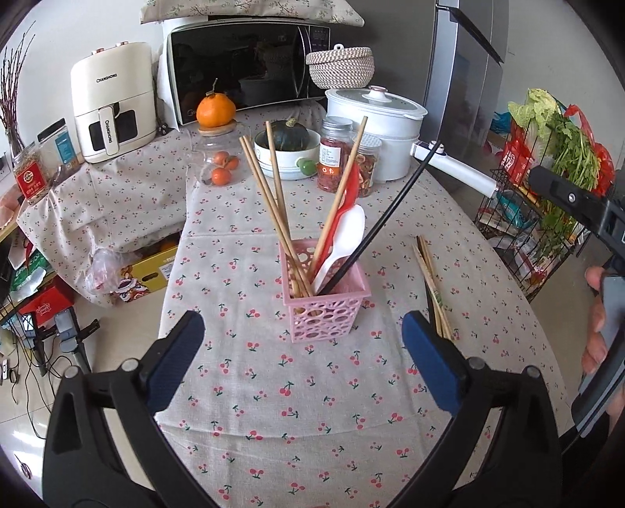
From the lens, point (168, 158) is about 52.3 centimeters away.
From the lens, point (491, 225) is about 48.8 centimeters away.
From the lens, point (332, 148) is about 40.9 centimeters away.
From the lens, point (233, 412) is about 20.2 centimeters away.
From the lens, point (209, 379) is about 22.6 centimeters away.
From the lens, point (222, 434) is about 18.0 centimeters away.
